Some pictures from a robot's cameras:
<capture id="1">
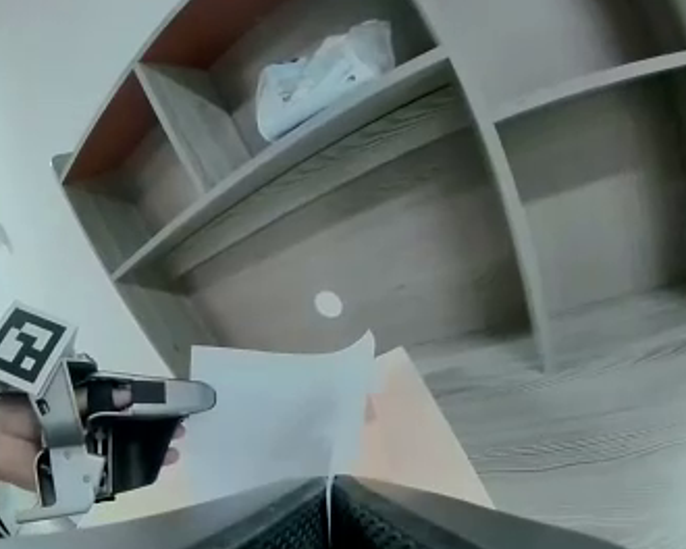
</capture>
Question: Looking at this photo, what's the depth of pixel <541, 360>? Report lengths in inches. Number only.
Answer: 12.3

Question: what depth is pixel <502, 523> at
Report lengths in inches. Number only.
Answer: 2.4

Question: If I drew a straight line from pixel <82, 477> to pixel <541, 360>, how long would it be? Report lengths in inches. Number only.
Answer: 17.4

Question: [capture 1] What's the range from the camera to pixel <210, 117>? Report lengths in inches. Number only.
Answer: 16.4

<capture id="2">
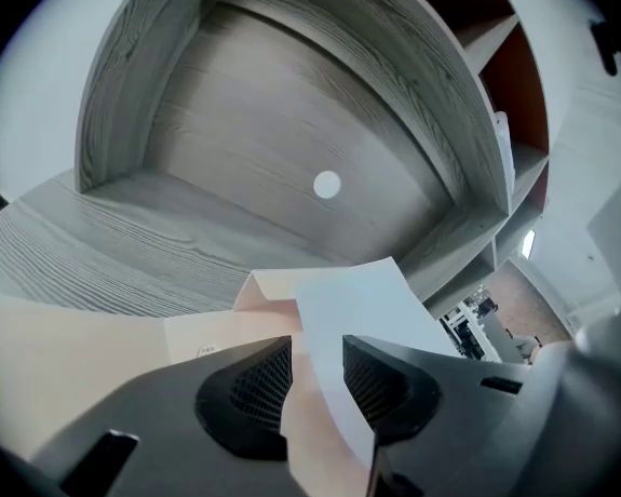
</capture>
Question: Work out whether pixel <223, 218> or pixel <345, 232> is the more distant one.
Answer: pixel <345, 232>

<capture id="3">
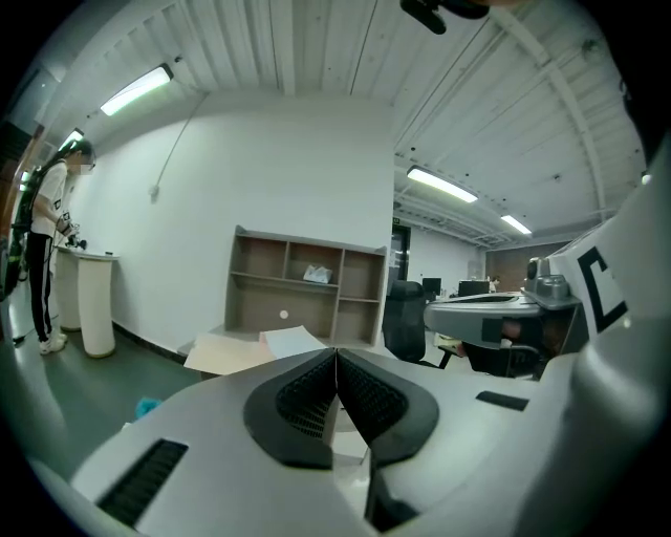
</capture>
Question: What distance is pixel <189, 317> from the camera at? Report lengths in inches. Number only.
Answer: 33.5

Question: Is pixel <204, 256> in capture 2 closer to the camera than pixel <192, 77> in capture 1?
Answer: Yes

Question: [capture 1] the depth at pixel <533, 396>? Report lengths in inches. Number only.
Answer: 11.4

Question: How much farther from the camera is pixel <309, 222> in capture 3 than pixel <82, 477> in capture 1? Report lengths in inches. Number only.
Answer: 32.7

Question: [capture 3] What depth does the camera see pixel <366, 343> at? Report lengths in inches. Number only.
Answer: 36.1

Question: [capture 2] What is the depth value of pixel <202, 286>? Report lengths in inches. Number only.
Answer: 5.2

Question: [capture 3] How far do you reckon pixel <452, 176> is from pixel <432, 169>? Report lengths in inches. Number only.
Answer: 16.3

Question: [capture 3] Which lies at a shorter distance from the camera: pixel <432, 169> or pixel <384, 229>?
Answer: pixel <384, 229>

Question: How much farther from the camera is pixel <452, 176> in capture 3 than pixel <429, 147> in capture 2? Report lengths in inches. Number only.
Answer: 69.7

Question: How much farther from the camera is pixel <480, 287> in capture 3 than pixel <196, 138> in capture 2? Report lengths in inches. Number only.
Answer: 61.0

